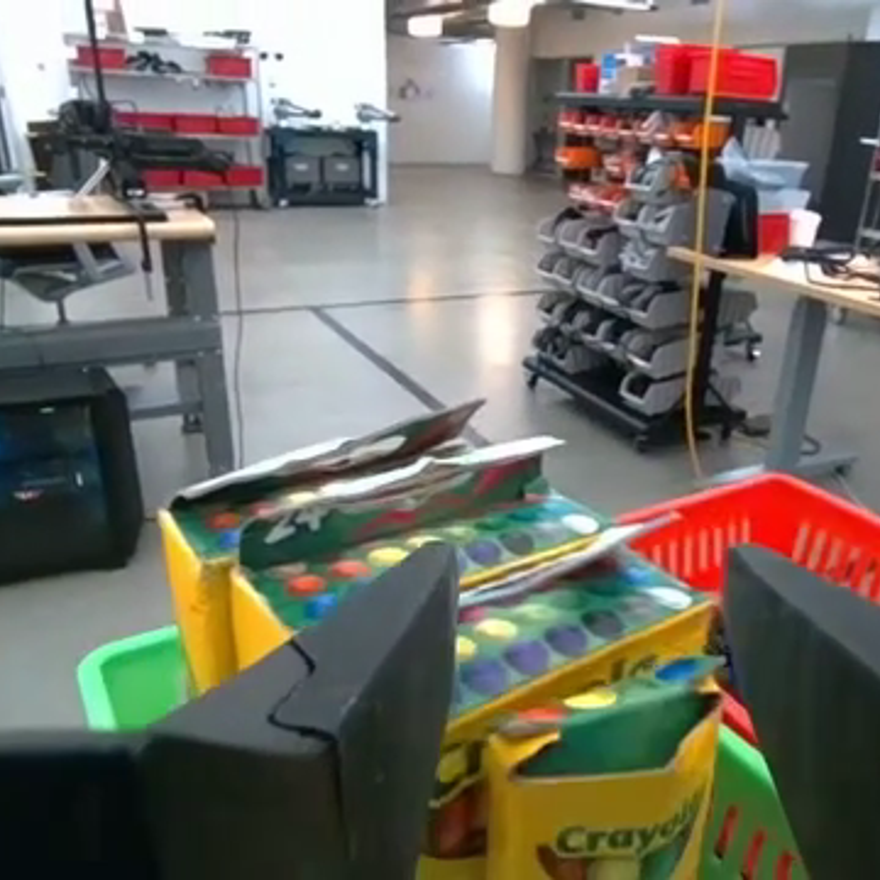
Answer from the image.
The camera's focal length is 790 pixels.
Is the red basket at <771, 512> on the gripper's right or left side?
Right for the red basket at <771, 512>.
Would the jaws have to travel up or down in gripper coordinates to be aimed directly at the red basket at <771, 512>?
Move down.
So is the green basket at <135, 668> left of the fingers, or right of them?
Left, that's it.
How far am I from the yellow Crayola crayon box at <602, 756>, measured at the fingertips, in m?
The gap is 0.023m.
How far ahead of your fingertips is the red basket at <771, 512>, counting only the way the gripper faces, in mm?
Approximately 165mm.
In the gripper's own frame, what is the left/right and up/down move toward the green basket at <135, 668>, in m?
Move the gripper 0.100m left and 0.054m down.
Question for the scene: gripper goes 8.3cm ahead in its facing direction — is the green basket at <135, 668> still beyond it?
no
